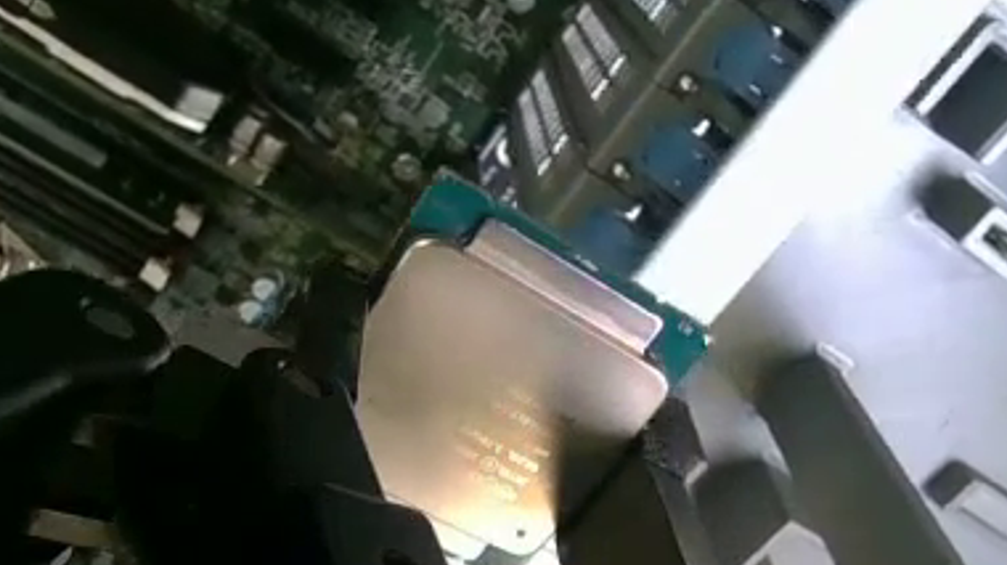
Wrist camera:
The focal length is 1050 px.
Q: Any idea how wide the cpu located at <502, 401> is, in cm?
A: 4 centimetres
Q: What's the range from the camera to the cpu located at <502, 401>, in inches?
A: 6 inches
